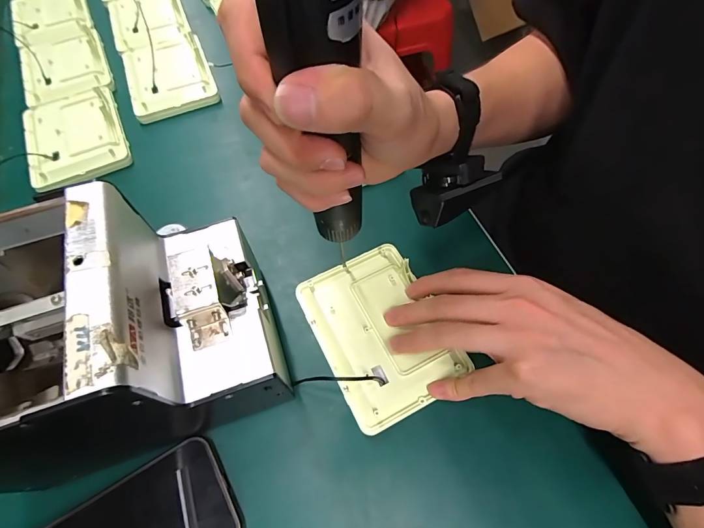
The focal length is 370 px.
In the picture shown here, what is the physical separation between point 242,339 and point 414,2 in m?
1.011

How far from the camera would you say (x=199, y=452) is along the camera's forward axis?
0.269m

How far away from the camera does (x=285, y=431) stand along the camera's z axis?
11.16 inches

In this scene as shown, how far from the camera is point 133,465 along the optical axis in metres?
0.265

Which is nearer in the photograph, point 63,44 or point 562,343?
point 562,343

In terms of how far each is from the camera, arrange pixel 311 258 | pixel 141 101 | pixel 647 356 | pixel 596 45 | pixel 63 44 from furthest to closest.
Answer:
pixel 63 44, pixel 141 101, pixel 311 258, pixel 596 45, pixel 647 356

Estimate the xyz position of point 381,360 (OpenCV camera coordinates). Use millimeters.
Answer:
(23, 75, 290)

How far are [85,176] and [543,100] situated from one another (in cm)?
45.2

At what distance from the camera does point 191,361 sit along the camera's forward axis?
229 mm

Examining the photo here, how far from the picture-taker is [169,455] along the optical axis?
10.54 inches

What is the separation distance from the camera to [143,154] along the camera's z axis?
421mm

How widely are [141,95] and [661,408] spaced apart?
1.824 ft

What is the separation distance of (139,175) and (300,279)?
0.223 meters

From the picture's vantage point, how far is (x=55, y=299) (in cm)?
19.2

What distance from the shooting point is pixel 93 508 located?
9.97 inches

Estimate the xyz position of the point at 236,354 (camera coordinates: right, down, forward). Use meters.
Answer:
(-0.071, 0.056, 0.232)

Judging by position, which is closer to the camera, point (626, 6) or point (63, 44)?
point (626, 6)

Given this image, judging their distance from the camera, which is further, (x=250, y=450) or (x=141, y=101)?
(x=141, y=101)

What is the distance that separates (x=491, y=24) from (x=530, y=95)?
4.716 feet

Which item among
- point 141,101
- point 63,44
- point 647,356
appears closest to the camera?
point 647,356

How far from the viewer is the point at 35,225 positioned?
0.715 feet

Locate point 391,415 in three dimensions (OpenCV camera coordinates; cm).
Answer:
(2.9, 11.3, 27.8)

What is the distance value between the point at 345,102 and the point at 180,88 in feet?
1.284
